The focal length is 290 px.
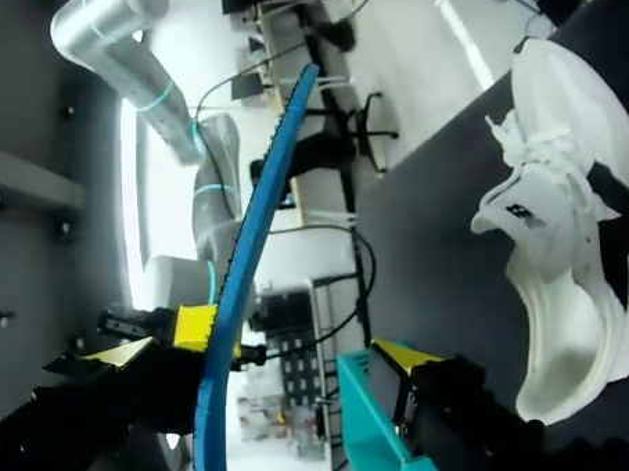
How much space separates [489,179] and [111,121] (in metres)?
3.795

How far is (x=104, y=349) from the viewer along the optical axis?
250.6 cm

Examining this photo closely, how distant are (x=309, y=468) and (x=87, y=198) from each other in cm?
413.8

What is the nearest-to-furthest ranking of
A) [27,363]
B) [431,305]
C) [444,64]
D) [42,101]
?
1. [431,305]
2. [444,64]
3. [27,363]
4. [42,101]

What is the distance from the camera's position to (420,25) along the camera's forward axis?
4.323 ft

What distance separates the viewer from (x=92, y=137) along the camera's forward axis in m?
2.639

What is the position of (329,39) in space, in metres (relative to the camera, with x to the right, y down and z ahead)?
(0.216, -1.849, 2.338)

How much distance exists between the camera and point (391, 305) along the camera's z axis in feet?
2.320

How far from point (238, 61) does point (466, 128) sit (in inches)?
151.67

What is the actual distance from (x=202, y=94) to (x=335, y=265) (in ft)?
8.782

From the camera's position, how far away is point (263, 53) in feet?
9.916

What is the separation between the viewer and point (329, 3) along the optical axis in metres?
2.479

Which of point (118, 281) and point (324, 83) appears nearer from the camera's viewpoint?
point (118, 281)

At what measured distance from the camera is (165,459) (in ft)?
8.123

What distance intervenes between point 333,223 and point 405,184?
2.737 meters

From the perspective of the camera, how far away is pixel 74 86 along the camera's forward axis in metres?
2.527

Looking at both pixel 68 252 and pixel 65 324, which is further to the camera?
pixel 68 252

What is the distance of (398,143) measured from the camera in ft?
6.699

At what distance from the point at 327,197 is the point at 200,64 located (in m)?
2.499

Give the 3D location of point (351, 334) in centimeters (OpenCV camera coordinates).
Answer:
(45.0, 113.4, 324.3)

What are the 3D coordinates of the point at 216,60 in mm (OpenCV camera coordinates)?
(-1222, -2388, 3285)

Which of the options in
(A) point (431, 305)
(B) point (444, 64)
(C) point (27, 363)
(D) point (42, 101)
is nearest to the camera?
(A) point (431, 305)

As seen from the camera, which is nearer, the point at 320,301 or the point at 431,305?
the point at 431,305
